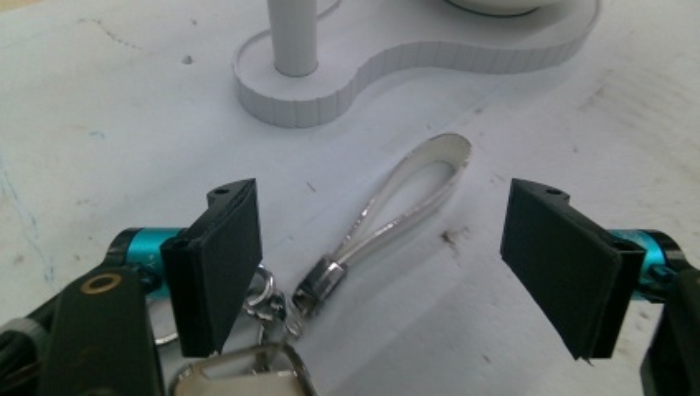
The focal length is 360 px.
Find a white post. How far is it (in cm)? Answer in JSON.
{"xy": [289, 65], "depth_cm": 15.9}
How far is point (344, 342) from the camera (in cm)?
11.5
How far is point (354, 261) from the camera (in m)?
0.125
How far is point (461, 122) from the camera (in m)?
0.173
